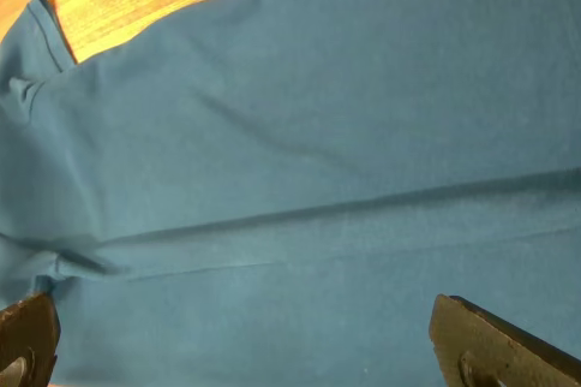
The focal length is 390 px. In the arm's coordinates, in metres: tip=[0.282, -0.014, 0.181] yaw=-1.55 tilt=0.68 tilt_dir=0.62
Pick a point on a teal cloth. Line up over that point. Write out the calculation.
Teal cloth: pixel (346, 148)
Going straight down, the gripper lands at: (372, 250)
Error right in the image ≈ -0.016 m
Error up in the image ≈ 0.072 m
Image right, in the arm's axes = (cos(yaw), sin(yaw)) = (cos(-1.55), sin(-1.55)) = (0.021, -1.000)
Image up, in the arm's axes = (-sin(yaw), cos(yaw)) = (1.000, 0.021)
Move = error right × image right + error up × image up = -0.016 × (0.021, -1.000) + 0.072 × (1.000, 0.021) = (0.072, 0.018) m
Target = tip + move = (0.282, -0.014) + (0.072, 0.018) = (0.354, 0.004) m
Distance to move = √(0.072² + 0.018²) = 0.074 m
Lined up already (within 0.02 m)? 0.074 ≥ 0.02, so no
